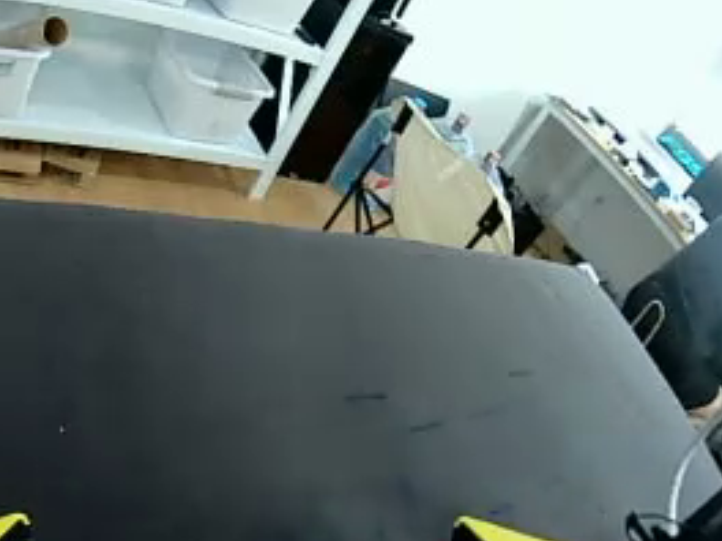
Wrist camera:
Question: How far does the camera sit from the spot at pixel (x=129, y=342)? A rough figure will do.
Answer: 33 centimeters.

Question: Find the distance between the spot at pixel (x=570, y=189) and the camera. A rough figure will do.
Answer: 340 centimeters.

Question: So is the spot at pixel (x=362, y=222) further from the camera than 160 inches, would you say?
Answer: Nope.

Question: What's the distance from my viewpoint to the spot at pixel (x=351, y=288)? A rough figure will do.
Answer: 51 centimeters.

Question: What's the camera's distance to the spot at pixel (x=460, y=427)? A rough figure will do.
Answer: 46 centimeters.

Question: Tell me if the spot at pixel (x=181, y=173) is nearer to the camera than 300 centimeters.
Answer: Yep.

